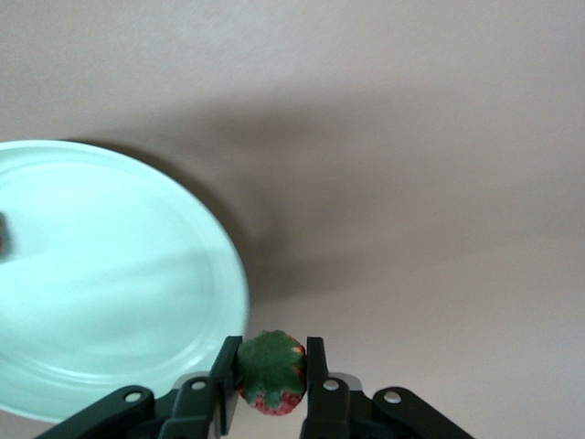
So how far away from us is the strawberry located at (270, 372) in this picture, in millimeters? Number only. 131
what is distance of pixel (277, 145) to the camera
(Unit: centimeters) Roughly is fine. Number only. 22
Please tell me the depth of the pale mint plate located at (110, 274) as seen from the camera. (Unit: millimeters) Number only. 230
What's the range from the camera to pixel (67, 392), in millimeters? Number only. 248
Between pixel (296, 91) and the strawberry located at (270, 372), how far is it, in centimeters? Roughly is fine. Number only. 15
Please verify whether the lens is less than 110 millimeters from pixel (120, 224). No.
